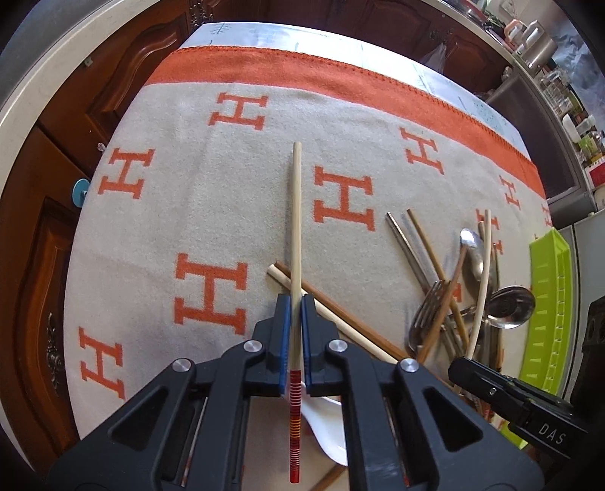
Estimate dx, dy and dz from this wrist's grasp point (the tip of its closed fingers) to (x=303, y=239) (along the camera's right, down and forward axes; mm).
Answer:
(5, -33, 20)

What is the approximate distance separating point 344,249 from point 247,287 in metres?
0.067

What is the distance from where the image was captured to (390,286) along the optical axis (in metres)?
0.151

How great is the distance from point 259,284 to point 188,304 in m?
0.047

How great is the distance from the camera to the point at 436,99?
0.229 metres

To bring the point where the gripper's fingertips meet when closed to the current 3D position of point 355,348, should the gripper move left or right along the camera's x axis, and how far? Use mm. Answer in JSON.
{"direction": "right", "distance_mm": 22}

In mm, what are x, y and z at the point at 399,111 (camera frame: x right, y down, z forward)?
(110, -133, 203)

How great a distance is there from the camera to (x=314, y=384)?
0.065 metres

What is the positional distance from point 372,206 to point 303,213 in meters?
0.053

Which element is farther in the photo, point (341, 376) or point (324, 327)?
point (324, 327)

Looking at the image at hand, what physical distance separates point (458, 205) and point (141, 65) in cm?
46.4

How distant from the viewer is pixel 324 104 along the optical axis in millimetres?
187

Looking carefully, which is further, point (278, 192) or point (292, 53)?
point (292, 53)

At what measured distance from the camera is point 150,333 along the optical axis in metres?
0.119

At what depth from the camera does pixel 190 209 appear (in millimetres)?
144

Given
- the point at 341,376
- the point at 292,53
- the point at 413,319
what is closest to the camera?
the point at 341,376

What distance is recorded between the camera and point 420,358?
0.129 m

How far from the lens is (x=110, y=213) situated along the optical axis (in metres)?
0.133

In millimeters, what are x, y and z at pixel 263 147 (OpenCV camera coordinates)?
(-24, -67, 165)

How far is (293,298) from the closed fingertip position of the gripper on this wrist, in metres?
0.001

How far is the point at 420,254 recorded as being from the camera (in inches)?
6.37

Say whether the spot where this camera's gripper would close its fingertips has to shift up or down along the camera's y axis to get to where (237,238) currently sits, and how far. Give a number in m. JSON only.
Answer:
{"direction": "up", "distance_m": 0.034}

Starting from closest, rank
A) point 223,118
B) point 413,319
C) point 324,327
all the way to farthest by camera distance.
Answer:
point 324,327, point 413,319, point 223,118

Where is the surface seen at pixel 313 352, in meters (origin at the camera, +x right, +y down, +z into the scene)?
(0.006, 0.042, 0.077)

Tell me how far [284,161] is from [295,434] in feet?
0.590

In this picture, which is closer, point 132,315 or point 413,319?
point 132,315

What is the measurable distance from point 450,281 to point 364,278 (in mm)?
74
